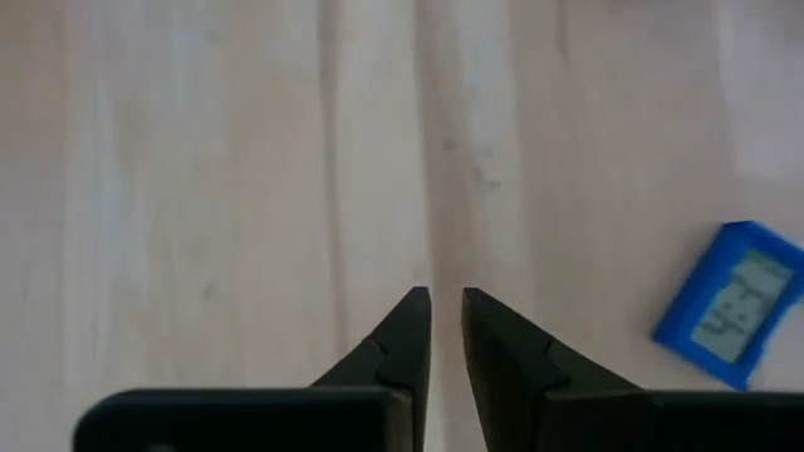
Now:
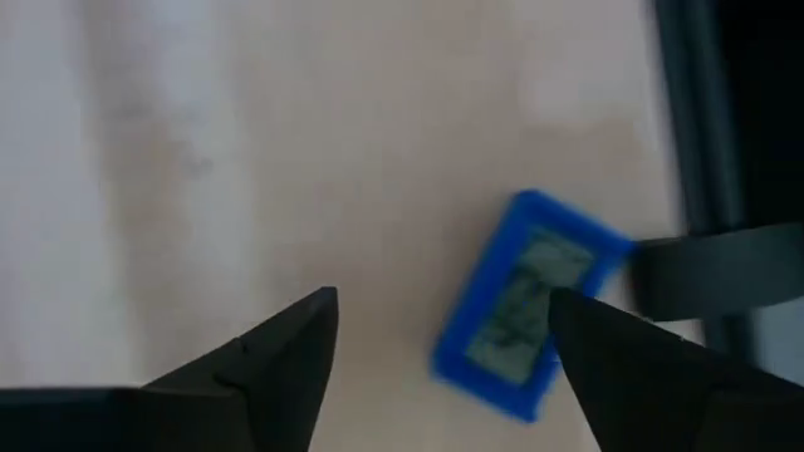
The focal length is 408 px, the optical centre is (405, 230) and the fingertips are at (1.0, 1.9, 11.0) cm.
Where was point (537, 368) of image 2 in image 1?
[747, 351]
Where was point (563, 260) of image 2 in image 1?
[767, 274]
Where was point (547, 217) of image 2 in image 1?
[756, 241]
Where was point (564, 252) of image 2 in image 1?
[768, 268]
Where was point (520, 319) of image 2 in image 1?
[732, 314]
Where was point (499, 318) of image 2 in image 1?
[716, 312]
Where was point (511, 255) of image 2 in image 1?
[726, 268]
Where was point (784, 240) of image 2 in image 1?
out of view
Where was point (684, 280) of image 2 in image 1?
out of view
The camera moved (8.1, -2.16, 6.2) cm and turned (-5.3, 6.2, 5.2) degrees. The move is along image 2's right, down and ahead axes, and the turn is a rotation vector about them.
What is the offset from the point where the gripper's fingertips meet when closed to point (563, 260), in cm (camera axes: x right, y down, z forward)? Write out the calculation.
Same point in image 1: (767, 274)
Lens distortion: small
Without the rotation = (767, 274) rotated by (5.3, -6.2, -5.2) degrees = (695, 206)
Shift in x = 695 − 563 = 132 px
Pixels from centre = 695 − 405 = 290 px
Depth = (focal length × move right − pixels from centre × move ahead) ÷ shift = (408 × 8.1 − 290 × 6.2) ÷ 132 = (3304.8 − 1798) ÷ 132 = 1506.8 ÷ 132 = 11.4 cm
Right of the camera = (x − centre x) × depth ÷ focal length = (563 − 405) × 11.4 ÷ 408 = 4.4 cm
Down from the camera = (y − centre y) × depth ÷ focal length = (260 − 230) × 11.4 ÷ 408 = 0.8 cm
Offset = (right, down, depth) − fingertips = (4.4, 0.8, 11.4) − (1.0, 1.9, 11.0) = (3.4, -1.1, 0.4) cm
Between the fingers? maybe
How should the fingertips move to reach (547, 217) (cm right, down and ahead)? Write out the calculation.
Same point in image 1: (756, 241)
Lens distortion: small
Without the rotation = (756, 241) rotated by (5.3, -6.2, -5.2) degrees = (685, 176)
Shift in x = 685 − 547 = 138 px
Pixels from centre = 685 − 405 = 280 px
Depth = (focal length × move right − pixels from centre × move ahead) ÷ shift = (408 × 8.1 − 280 × 6.2) ÷ 138 = (3304.8 − 1736) ÷ 138 = 1568.8 ÷ 138 = 11.4 cm
Right of the camera = (x − centre x) × depth ÷ focal length = (547 − 405) × 11.4 ÷ 408 = 4.0 cm
Down from the camera = (y − centre y) × depth ÷ focal length = (217 − 230) × 11.4 ÷ 408 = -0.4 cm
Offset = (right, down, depth) − fingertips = (4.0, -0.4, 11.4) − (1.0, 1.9, 11.0) = (3.0, -2.3, 0.4) cm
Between the fingers? no
